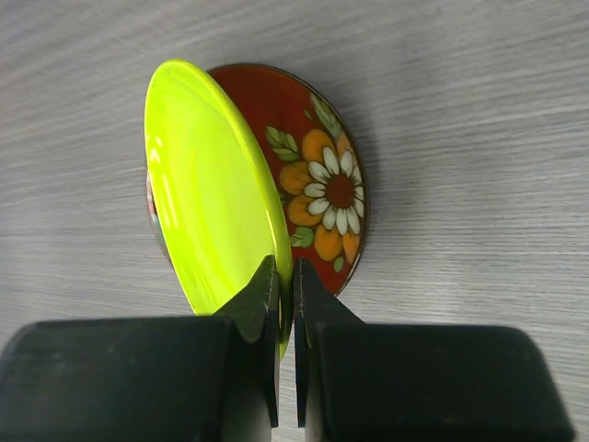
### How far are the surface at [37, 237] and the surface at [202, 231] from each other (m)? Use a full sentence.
The direct distance between the surface at [37, 237] and the surface at [202, 231] works out to 0.26 m.

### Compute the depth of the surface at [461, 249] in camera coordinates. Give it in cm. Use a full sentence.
In this image, the depth of the surface at [461, 249] is roughly 18 cm.

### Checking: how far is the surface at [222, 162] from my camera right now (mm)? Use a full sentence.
The estimated depth of the surface at [222, 162] from the camera is 188 mm.

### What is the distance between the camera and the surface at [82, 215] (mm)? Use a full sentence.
The surface at [82, 215] has a depth from the camera of 321 mm.

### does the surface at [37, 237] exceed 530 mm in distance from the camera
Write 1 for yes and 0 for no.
0

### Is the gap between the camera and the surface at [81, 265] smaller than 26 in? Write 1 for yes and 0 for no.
1

